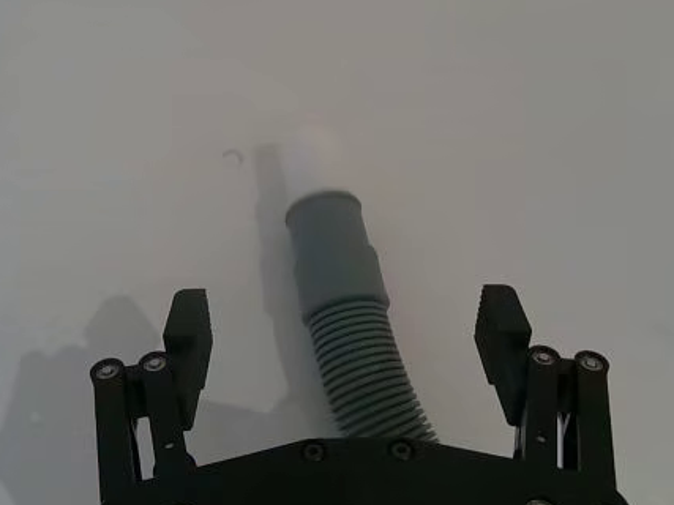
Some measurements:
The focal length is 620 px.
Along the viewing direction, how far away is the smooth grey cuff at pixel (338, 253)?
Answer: 7.6 inches
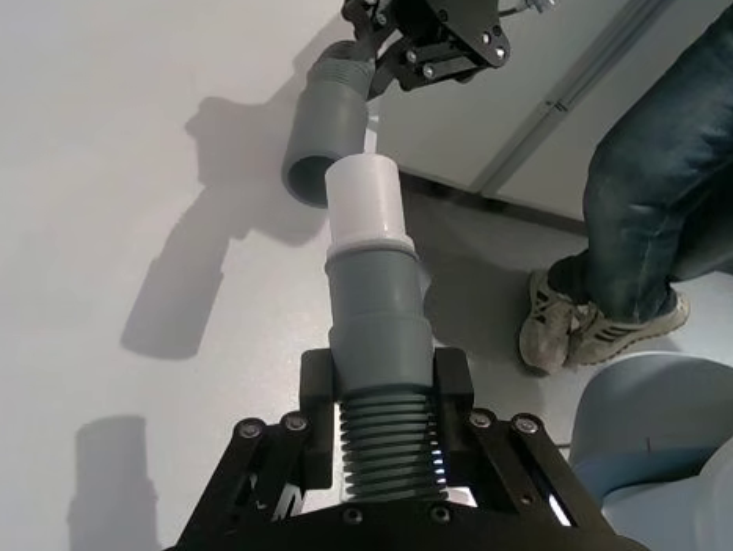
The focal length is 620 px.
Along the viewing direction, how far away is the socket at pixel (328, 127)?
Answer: 9.3 inches
